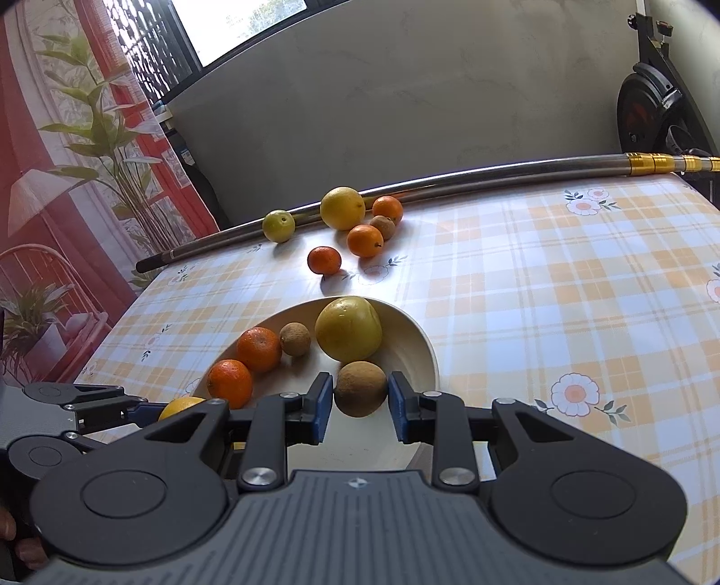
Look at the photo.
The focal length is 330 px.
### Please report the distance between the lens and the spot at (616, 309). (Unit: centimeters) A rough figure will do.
The depth is 19 cm.

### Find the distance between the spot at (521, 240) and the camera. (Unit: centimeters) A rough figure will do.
Somewhere near 29 cm.

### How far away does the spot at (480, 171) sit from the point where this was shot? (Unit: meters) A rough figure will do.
That's 0.38 m.

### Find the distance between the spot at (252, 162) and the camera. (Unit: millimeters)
About 1522 mm from the camera.

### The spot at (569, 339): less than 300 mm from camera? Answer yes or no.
yes

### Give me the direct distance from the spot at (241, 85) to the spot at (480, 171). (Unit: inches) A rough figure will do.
Somewhere around 54 in.

